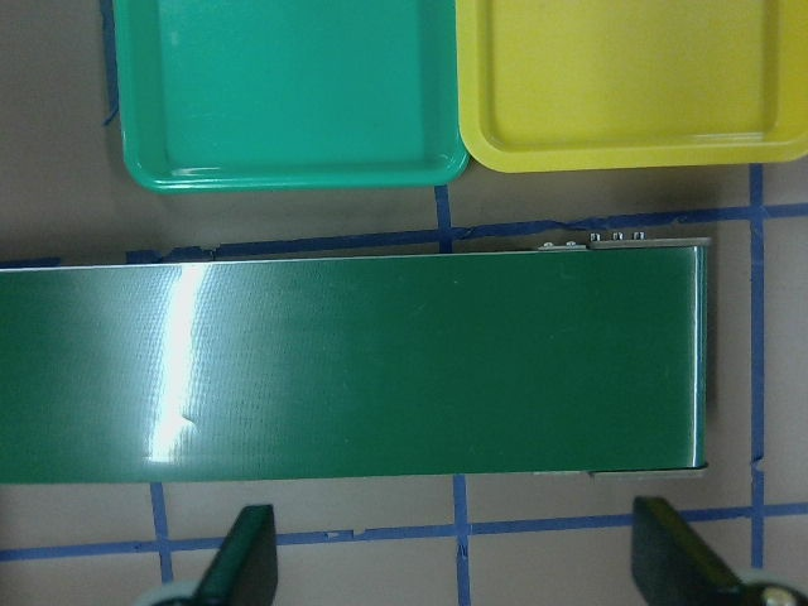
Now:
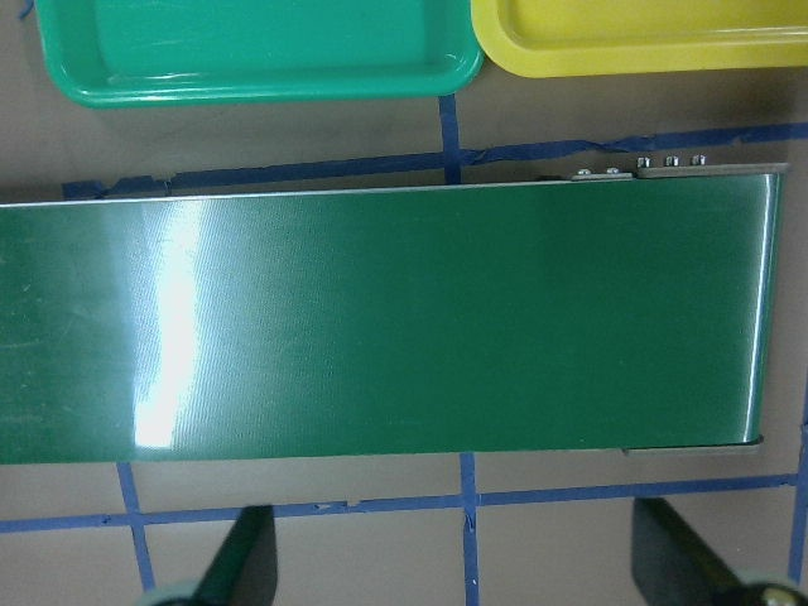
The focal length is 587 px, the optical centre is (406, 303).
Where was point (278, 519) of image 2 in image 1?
[290, 545]
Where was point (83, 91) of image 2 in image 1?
[152, 180]
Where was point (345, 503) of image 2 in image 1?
[351, 531]
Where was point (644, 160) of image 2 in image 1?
[595, 236]
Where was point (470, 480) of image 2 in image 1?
[462, 511]
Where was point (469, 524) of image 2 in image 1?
[461, 552]
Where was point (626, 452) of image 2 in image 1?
[593, 477]
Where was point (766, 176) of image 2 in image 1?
[693, 248]
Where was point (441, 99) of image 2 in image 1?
[436, 188]
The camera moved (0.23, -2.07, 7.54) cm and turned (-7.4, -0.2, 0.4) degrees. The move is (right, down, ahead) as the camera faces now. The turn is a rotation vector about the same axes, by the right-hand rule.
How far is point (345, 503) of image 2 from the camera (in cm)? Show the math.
Match in image 1: (351, 531)
Lens distortion: small
Corrected for the turn = (351, 531) rotated by (7.4, 0.2, -0.4) degrees = (357, 448)
Shift in y = 448 - 503 = -55 px
Pixels from centre = 448 - 303 = 145 px
Depth = (focal length · move down - pixels from centre · move ahead) / shift = (587 · (-2.07) - 145 · 7.54) / (-55) = (-1215.09 - 1093.3) / (-55) = -2308.39 / (-55) = 42.0 cm
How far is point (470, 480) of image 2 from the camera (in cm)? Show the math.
Match in image 1: (462, 511)
Lens distortion: small
Corrected for the turn = (462, 511) rotated by (7.4, 0.2, -0.4) degrees = (463, 429)
Shift in y = 429 - 480 = -51 px
Pixels from centre = 429 - 303 = 126 px
Depth = (focal length · move down - pixels from centre · move ahead) / shift = (587 · (-2.07) - 126 · 7.54) / (-51) = (-1215.09 - 950.04) / (-51) = -2165.13 / (-51) = 42.5 cm
